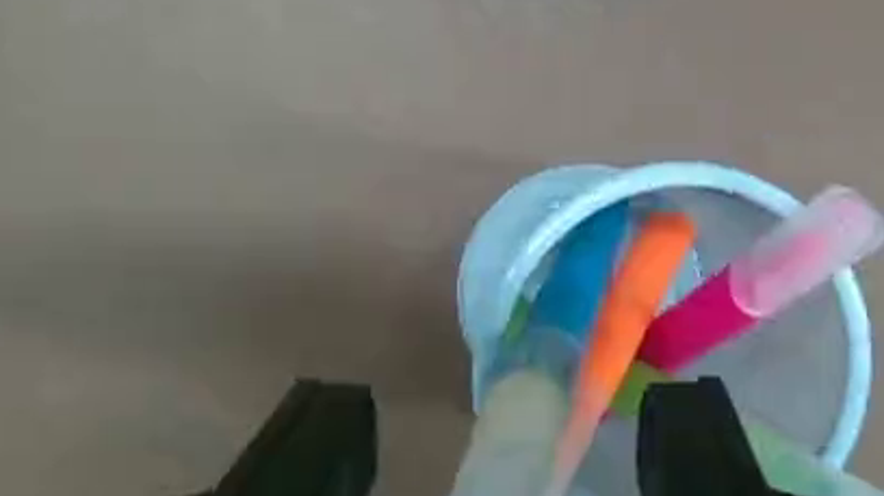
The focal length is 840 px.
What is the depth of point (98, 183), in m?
0.240
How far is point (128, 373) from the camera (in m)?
0.243
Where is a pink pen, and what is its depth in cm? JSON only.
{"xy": [835, 230], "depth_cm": 18.9}
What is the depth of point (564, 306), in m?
0.186
